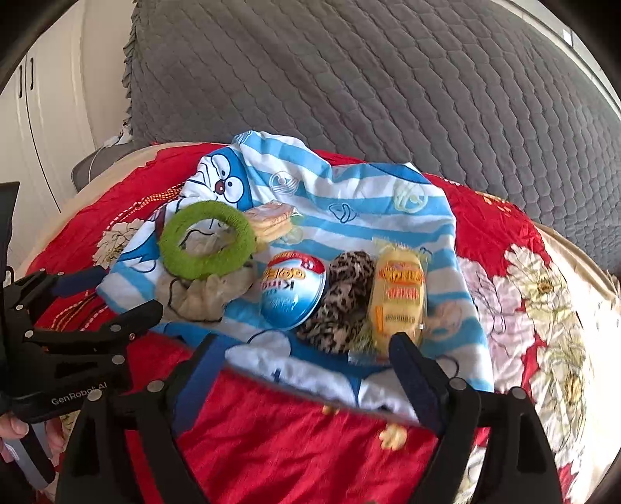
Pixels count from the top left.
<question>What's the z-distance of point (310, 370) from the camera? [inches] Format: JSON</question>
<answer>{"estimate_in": 5.2}</answer>
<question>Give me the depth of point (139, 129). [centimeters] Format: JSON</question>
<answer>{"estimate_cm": 50.5}</answer>
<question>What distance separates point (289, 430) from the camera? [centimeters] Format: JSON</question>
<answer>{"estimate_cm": 13.9}</answer>
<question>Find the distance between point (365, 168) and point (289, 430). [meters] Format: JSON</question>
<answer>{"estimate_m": 0.256}</answer>
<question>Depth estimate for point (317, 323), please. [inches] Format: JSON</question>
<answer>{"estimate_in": 6.8}</answer>
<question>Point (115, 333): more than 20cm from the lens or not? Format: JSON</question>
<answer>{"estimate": false}</answer>
